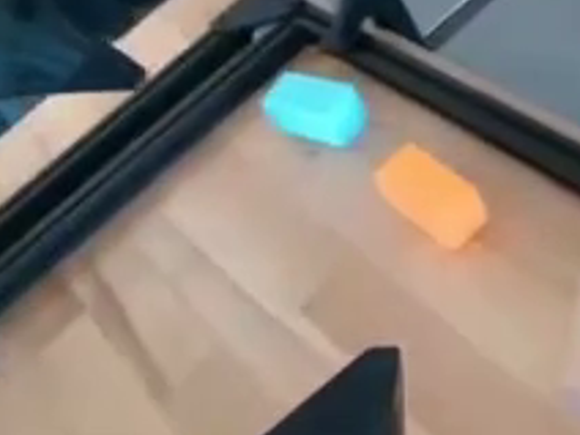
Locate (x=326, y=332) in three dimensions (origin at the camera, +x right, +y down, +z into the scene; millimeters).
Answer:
(22, 64, 500)

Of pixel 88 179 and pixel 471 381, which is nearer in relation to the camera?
pixel 471 381

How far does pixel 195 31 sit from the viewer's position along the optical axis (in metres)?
0.77

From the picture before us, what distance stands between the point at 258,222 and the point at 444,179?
0.472ft

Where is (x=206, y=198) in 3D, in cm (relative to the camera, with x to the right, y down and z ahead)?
(-5.4, -1.3, 62.5)

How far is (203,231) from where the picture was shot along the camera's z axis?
0.60m

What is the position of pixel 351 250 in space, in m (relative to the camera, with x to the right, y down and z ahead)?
(0.038, 0.020, 0.531)

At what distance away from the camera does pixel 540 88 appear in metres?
1.76

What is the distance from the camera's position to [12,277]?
2.133 ft

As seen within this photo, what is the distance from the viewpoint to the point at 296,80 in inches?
24.18

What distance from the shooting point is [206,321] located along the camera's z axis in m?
0.55

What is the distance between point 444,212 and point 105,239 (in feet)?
0.87

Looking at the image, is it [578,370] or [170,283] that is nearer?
[578,370]

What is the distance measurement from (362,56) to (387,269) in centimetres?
18.8

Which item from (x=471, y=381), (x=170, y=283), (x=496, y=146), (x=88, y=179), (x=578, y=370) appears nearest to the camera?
(x=578, y=370)

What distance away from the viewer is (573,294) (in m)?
0.44

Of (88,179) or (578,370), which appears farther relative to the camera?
(88,179)

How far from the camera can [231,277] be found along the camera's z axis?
565 millimetres

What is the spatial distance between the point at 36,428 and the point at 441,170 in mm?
287

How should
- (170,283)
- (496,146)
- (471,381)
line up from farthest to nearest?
(170,283)
(496,146)
(471,381)

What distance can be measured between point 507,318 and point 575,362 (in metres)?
0.07

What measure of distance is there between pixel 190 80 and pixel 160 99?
0.03 meters

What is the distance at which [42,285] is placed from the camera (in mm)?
649
